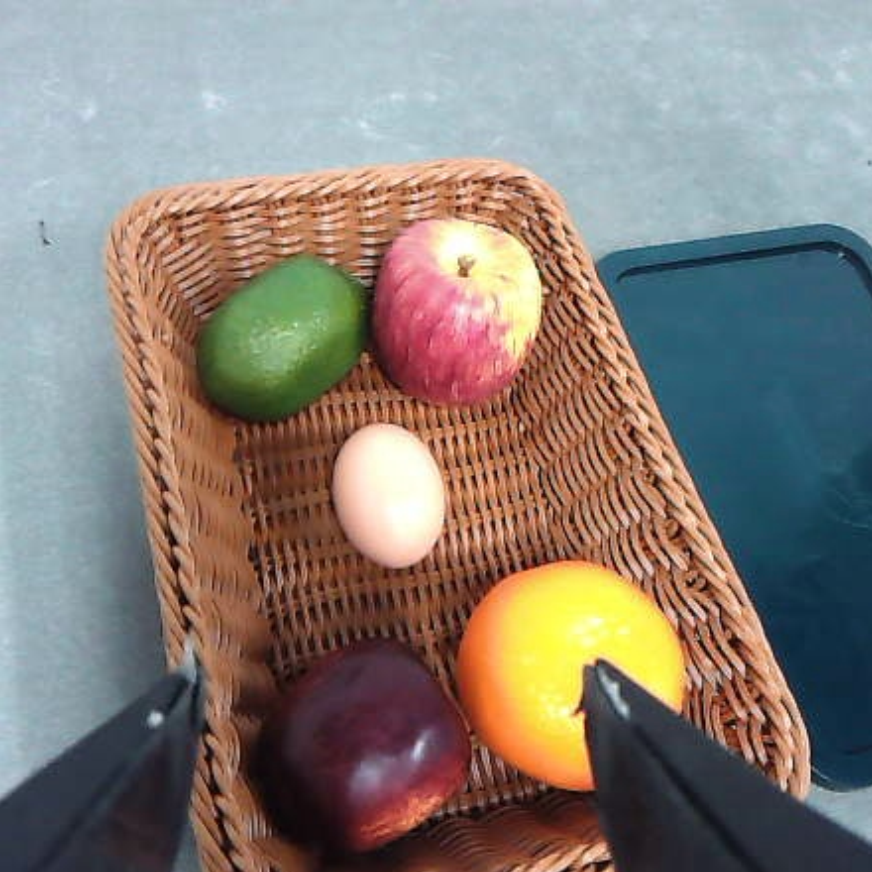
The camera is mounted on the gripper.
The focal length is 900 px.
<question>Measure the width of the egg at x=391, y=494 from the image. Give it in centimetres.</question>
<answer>4.4 cm.</answer>
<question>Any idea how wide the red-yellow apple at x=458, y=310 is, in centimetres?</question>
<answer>6.9 cm.</answer>
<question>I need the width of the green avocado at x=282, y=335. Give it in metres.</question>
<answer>0.053 m.</answer>
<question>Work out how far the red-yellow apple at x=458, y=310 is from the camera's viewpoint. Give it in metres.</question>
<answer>0.349 m.</answer>
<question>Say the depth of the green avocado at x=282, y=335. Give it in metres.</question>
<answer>0.352 m.</answer>
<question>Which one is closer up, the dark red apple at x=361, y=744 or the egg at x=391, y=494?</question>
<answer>The dark red apple.</answer>
